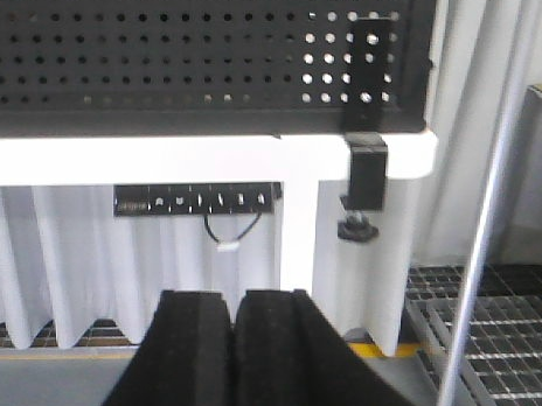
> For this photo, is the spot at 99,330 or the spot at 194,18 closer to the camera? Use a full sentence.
Out of the spot at 99,330 and the spot at 194,18, closest to the camera is the spot at 194,18.
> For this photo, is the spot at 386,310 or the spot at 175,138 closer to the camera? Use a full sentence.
Out of the spot at 386,310 and the spot at 175,138, closest to the camera is the spot at 175,138.
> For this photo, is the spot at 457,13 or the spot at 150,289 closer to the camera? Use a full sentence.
Out of the spot at 457,13 and the spot at 150,289, closest to the camera is the spot at 457,13.
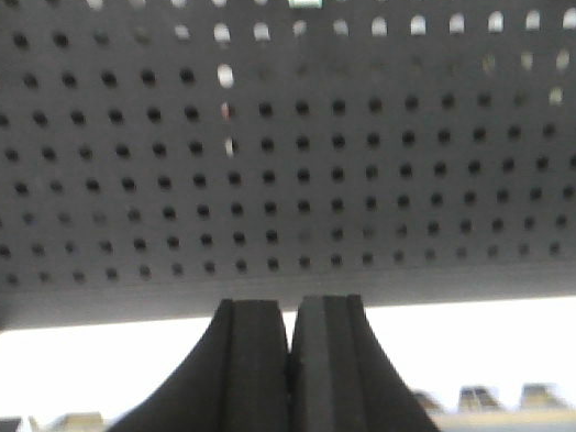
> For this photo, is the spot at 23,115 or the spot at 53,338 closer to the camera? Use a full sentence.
Out of the spot at 23,115 and the spot at 53,338, closest to the camera is the spot at 23,115.
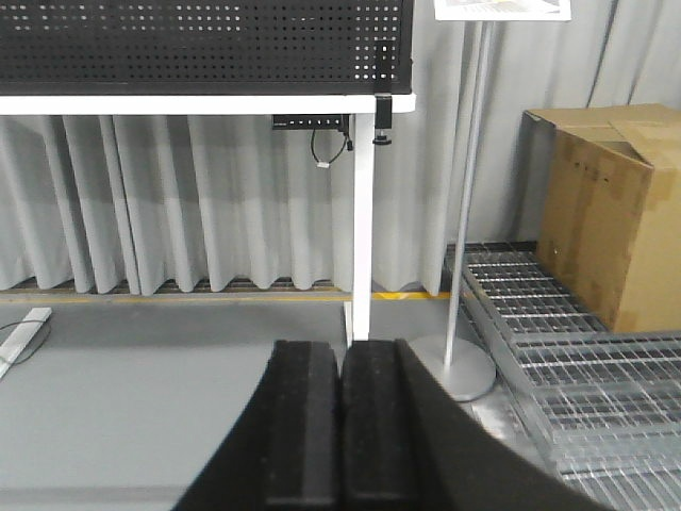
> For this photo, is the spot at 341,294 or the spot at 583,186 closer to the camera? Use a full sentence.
Out of the spot at 341,294 and the spot at 583,186, closest to the camera is the spot at 583,186.
